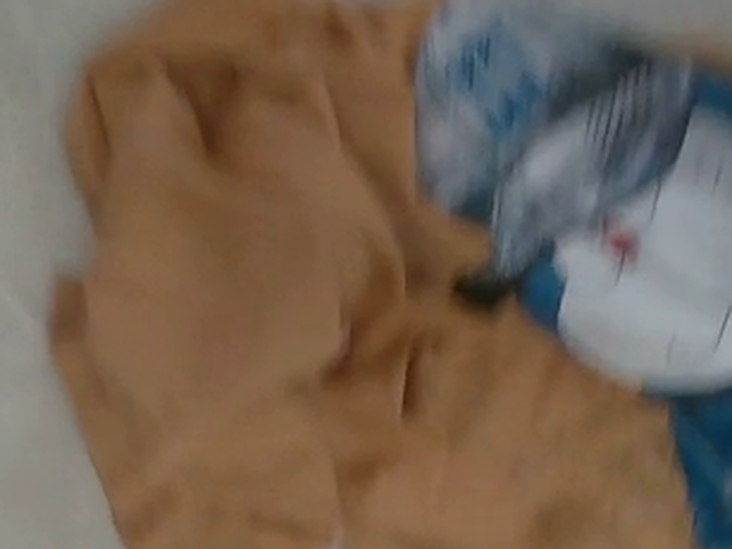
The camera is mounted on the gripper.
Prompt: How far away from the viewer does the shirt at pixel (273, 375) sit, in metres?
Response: The depth is 0.274 m.

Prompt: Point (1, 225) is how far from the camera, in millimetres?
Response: Estimated at 274 mm.

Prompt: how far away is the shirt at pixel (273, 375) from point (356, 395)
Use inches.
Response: It's about 1.2 in.

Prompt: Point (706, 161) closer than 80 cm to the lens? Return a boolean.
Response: true

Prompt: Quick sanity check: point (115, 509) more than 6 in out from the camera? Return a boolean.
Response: true

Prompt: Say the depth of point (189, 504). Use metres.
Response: Around 0.273 m.

